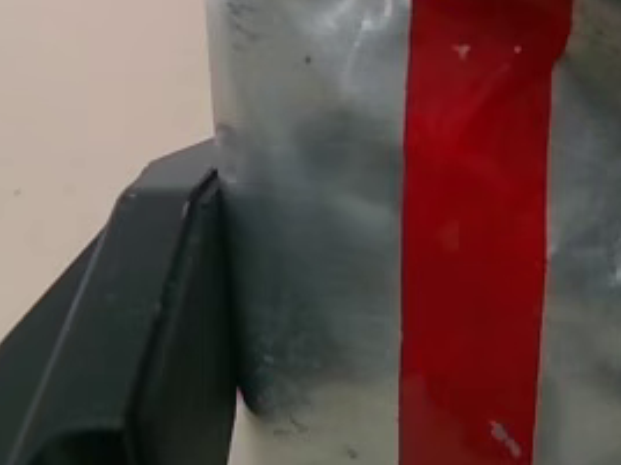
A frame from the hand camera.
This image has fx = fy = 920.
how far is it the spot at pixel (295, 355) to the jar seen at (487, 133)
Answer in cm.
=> I get 2.9 cm.
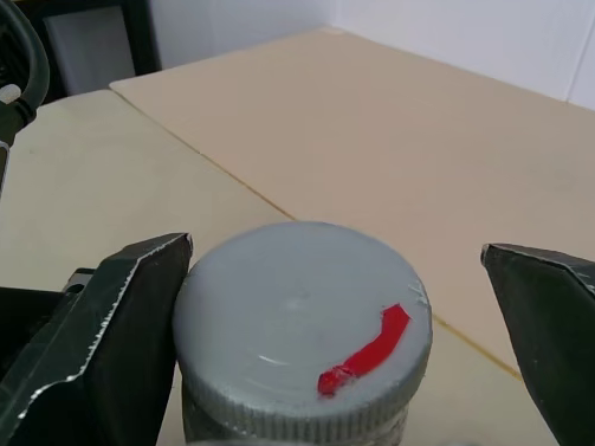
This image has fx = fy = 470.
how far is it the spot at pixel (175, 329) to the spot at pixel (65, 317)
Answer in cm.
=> I get 2.2 cm.
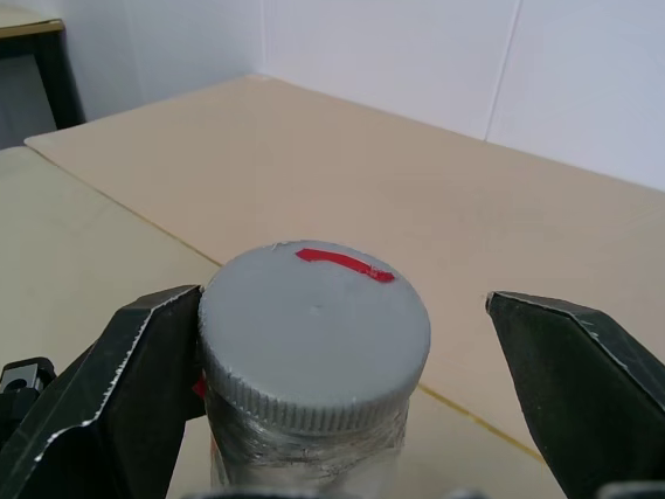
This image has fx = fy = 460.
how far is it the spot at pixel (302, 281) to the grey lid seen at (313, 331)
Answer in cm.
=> I get 1.3 cm.
